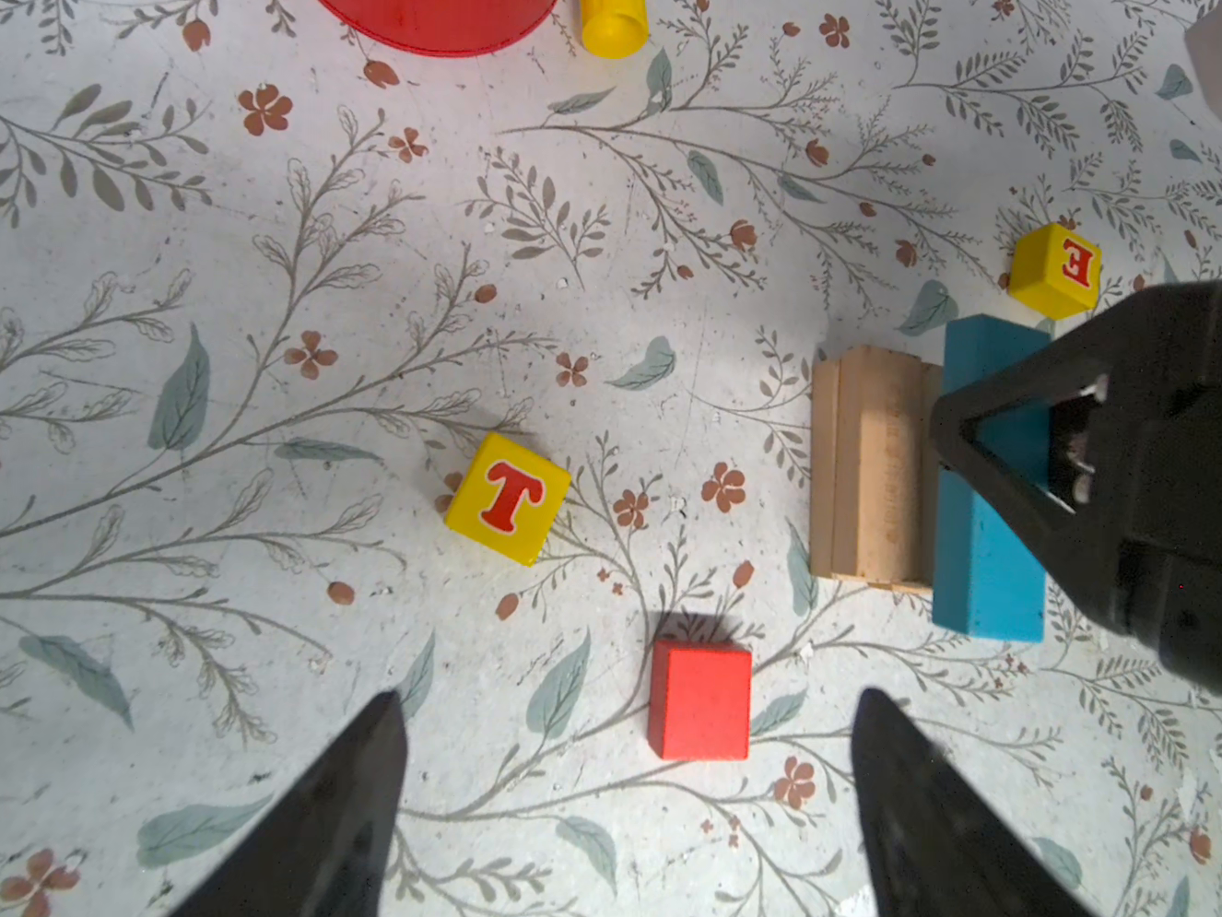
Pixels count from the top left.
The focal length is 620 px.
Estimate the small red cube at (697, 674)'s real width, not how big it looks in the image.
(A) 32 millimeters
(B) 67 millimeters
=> (A) 32 millimeters
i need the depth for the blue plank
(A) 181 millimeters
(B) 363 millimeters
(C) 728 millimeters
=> (A) 181 millimeters
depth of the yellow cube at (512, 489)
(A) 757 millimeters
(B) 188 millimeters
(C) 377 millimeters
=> (B) 188 millimeters
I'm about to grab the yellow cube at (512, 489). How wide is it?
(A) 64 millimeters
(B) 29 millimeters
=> (B) 29 millimeters
